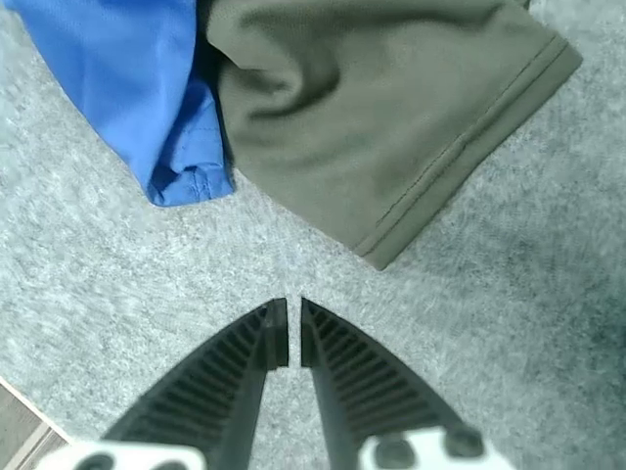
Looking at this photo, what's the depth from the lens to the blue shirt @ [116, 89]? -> 20.7 centimetres.
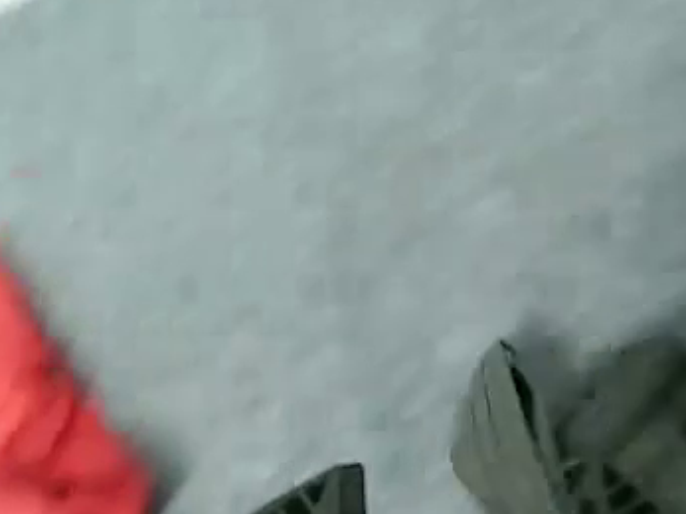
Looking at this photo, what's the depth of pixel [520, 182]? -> 34.4 centimetres.
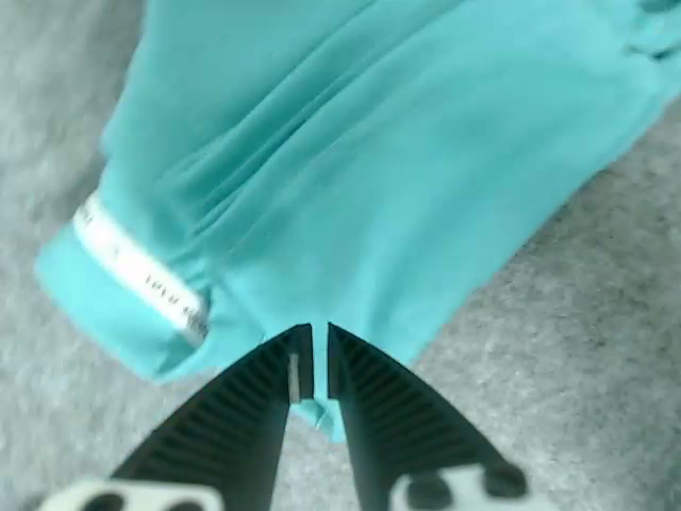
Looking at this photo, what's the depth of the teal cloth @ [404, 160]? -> 13.7 centimetres.
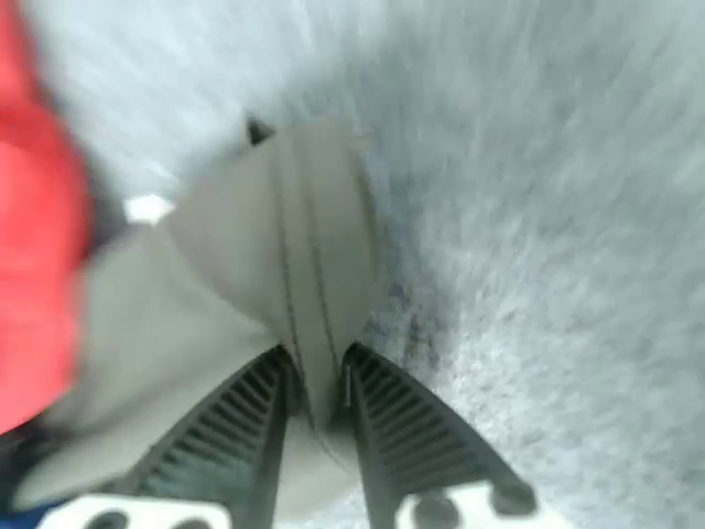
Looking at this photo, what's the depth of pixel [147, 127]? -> 17.6 centimetres.
